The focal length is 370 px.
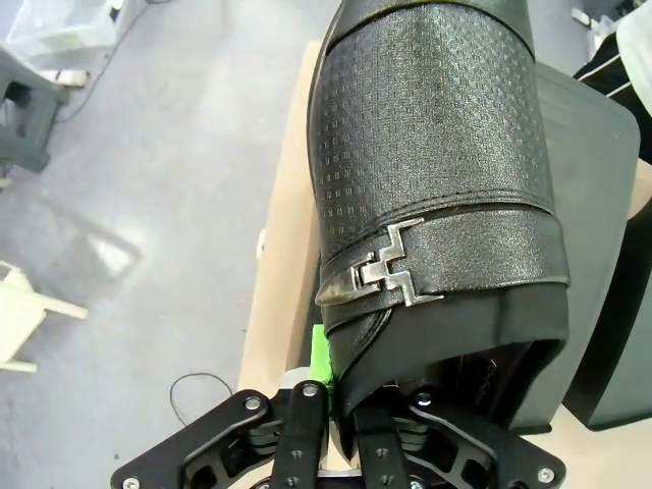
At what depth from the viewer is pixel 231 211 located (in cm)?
112.5

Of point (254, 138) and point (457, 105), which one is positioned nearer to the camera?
point (457, 105)

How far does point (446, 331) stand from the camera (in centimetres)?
8.2

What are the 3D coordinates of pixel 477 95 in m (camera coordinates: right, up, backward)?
(0.040, 0.040, -0.085)

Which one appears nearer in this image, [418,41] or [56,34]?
[418,41]

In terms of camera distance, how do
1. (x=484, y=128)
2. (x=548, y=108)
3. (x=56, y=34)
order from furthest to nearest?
(x=56, y=34) → (x=548, y=108) → (x=484, y=128)

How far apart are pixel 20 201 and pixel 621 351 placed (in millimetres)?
1671

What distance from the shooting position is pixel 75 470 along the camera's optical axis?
3.466ft

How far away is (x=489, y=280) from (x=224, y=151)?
1156 millimetres

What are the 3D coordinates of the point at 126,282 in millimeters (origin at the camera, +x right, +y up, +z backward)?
(-657, -113, -1095)

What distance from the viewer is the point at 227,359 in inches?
43.78

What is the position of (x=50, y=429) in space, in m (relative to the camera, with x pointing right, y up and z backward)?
(-1.113, -0.733, -1.055)

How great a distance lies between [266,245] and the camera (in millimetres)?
276

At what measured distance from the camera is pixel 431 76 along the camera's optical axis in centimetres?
8.7

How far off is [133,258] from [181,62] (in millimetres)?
704

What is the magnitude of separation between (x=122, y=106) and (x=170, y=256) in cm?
57.8

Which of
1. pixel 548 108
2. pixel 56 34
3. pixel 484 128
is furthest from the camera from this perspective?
pixel 56 34

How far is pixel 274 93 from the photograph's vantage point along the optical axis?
45.10 inches

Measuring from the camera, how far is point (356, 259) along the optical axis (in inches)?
3.74

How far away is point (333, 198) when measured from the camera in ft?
0.339

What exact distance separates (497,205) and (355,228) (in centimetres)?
3.7

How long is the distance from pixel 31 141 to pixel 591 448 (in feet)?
5.413
